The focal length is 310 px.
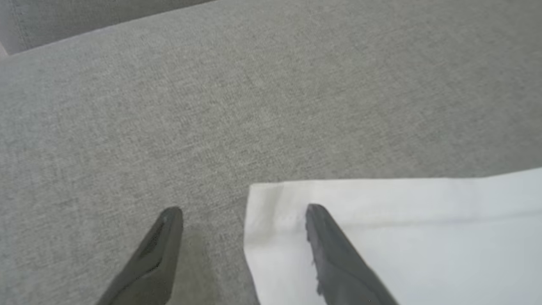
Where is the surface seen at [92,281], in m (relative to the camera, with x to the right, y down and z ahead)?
(-0.059, 0.043, 0.094)

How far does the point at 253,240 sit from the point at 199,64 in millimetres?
82

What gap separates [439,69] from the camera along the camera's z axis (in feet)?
0.51

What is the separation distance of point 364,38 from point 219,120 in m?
0.08

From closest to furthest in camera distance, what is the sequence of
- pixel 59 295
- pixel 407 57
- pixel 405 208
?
pixel 59 295, pixel 405 208, pixel 407 57

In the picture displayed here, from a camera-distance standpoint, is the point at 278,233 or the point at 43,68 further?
the point at 43,68

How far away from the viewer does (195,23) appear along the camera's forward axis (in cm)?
15.9

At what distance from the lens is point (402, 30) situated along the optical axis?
166 mm

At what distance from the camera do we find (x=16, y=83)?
0.426 ft

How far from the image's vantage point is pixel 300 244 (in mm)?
108

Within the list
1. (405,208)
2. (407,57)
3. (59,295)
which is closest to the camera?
(59,295)

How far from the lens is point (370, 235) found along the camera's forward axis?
113mm

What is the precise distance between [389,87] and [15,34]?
0.29m

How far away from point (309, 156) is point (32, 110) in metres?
0.12

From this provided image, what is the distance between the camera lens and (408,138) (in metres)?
0.13

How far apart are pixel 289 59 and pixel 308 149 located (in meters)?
0.05

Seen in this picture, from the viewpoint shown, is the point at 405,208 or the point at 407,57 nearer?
the point at 405,208

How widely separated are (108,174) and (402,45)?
0.476ft

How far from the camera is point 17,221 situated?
0.10 meters

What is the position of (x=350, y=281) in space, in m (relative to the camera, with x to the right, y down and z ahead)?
(0.019, 0.031, 0.073)

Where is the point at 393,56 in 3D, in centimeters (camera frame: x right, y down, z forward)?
(5.6, -4.4, 15.5)

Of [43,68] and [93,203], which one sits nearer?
[93,203]

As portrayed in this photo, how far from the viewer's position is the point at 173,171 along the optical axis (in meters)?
0.12
